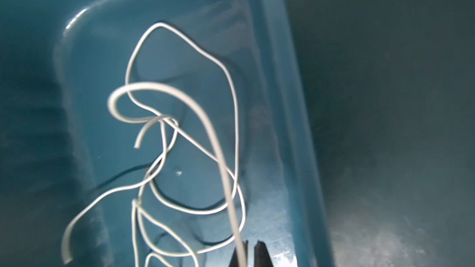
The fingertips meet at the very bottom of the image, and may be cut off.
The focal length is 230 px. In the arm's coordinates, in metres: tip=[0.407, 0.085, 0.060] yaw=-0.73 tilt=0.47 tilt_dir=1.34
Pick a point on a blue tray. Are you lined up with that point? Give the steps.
Blue tray: pixel (45, 7)
Spot straight below the gripper: (264, 213)
Error right in the picture ≈ -0.124 m
Error up in the picture ≈ 0.112 m
Picture right, in the arm's axes = (cos(yaw), sin(yaw)) = (cos(-0.73), sin(-0.73)) = (0.745, -0.667)
Picture up, in the arm's axes = (-sin(yaw), cos(yaw)) = (0.667, 0.745)
Move = error right · picture right + error up · picture up = -0.124 · (0.745, -0.667) + 0.112 · (0.667, 0.745) = (-0.018, 0.166) m
Goal = tip + move = (0.407, 0.085) + (-0.018, 0.166) = (0.389, 0.251) m
Length of the move = √((-0.018)² + 0.166²) = 0.167 m
Lined up (within 0.02 m)? 0.167 ≥ 0.02, so no
